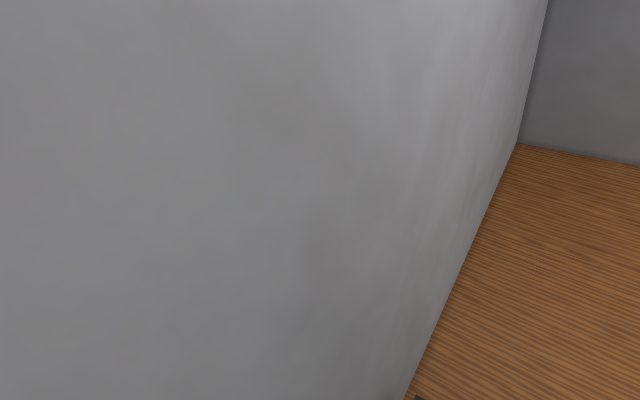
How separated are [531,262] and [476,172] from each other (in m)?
0.71

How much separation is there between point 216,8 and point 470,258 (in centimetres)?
199.5

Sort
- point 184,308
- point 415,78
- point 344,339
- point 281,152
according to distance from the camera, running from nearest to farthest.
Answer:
point 184,308, point 281,152, point 415,78, point 344,339

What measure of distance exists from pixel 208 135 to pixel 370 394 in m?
1.01

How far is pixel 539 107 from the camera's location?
2.39 metres

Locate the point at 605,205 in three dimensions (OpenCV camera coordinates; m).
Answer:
(1.563, 0.030, 2.145)

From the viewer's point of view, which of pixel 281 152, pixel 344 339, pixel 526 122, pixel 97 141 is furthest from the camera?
pixel 526 122

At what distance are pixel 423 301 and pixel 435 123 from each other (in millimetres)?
737

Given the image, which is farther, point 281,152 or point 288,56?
point 281,152

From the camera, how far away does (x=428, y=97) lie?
82.0 centimetres

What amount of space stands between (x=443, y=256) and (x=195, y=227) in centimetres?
129.0

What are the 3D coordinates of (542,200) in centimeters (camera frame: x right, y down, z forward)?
(127.3, 0.3, 224.2)

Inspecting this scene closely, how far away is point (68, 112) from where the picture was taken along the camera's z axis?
24.2 centimetres

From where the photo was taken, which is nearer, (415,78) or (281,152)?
(281,152)

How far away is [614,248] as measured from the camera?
195.3 centimetres

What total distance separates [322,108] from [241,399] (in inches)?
15.44

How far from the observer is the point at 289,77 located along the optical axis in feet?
1.36

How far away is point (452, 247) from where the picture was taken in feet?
5.29

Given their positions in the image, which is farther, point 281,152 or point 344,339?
point 344,339

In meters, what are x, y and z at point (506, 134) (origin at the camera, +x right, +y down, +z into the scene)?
(0.989, -0.347, 2.077)

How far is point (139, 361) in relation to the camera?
34.8 cm

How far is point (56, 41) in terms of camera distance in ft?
0.74

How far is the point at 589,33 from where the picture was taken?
78.91 inches
